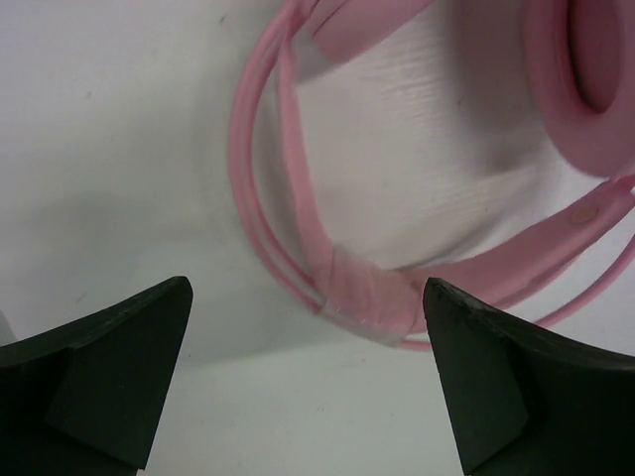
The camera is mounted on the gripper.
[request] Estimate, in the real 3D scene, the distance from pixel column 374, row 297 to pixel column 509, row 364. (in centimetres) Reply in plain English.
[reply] The real-world distance between pixel column 374, row 297 and pixel column 509, row 364 is approximately 12.6 centimetres.
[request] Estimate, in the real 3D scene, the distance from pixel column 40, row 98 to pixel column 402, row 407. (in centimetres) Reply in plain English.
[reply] The real-world distance between pixel column 40, row 98 and pixel column 402, row 407 is approximately 27.6 centimetres.
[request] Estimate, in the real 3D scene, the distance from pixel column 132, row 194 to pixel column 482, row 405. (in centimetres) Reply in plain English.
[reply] The real-world distance between pixel column 132, row 194 and pixel column 482, row 405 is approximately 19.6 centimetres.
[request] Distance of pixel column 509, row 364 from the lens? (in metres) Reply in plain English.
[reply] The estimated depth of pixel column 509, row 364 from the camera is 0.082 metres.
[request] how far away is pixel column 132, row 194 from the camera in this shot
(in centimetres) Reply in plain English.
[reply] In this image, the depth of pixel column 132, row 194 is roughly 21.2 centimetres.
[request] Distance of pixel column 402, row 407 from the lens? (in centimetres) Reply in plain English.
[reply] Pixel column 402, row 407 appears at a camera distance of 25.7 centimetres.
